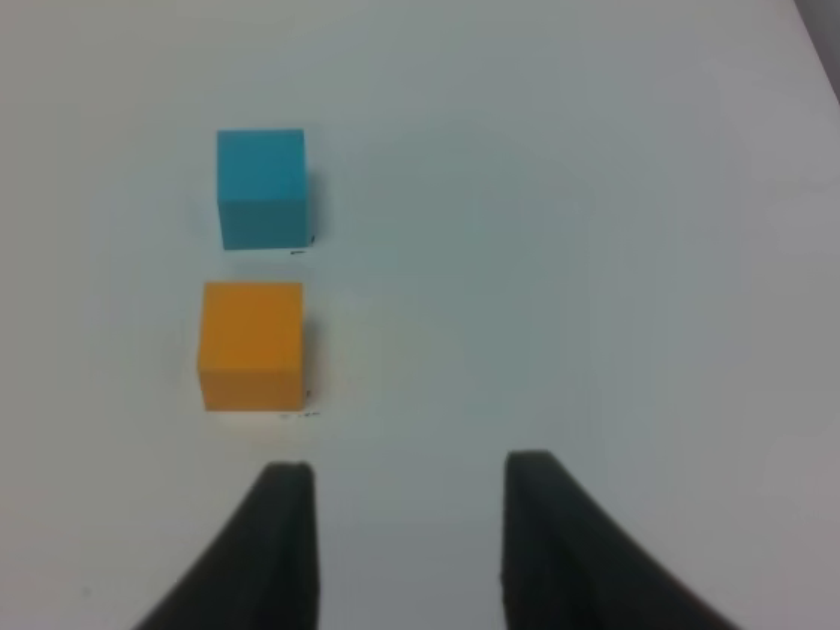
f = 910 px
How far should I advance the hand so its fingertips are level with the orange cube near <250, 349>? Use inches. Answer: 9 in
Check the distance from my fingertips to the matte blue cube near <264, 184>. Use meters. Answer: 0.30 m
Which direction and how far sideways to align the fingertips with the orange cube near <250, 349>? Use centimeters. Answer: left by 4 cm
